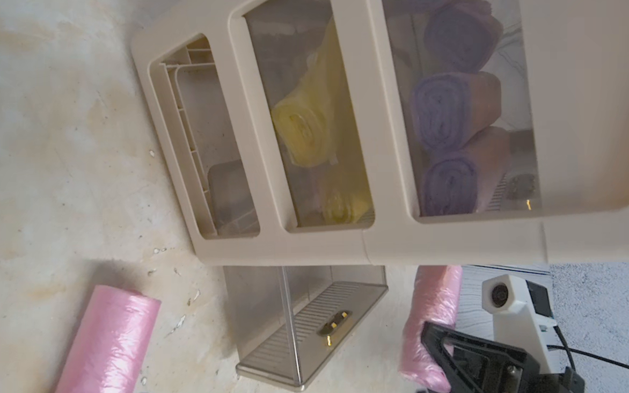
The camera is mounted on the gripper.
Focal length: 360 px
For point (33, 14) versus point (482, 385), the deeper object is point (482, 385).
The depth of point (88, 122) is 20.4 cm.
Measured from the camera, point (371, 78) is 15.9 cm away.
Between point (302, 224) and point (521, 292), the one closer to the camera is point (302, 224).
Looking through the camera, point (422, 364) is about 28.1 cm away.
